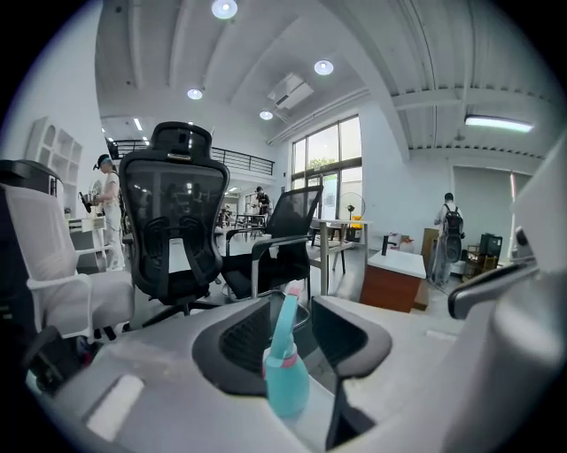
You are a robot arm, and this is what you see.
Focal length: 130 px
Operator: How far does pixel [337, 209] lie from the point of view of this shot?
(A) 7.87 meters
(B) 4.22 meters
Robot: B
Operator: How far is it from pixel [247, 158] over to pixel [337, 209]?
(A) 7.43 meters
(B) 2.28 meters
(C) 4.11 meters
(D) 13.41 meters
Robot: C
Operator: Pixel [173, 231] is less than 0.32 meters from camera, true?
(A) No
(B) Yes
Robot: A
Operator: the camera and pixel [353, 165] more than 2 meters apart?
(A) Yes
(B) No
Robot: A
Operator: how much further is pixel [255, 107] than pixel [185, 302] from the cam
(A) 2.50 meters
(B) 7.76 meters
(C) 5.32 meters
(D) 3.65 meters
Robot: D
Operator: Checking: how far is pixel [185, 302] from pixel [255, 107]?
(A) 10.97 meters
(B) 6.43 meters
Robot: B
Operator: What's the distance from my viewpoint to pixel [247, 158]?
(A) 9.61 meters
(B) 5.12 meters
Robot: B
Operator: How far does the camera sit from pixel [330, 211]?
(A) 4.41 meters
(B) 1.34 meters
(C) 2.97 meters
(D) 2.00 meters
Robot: A
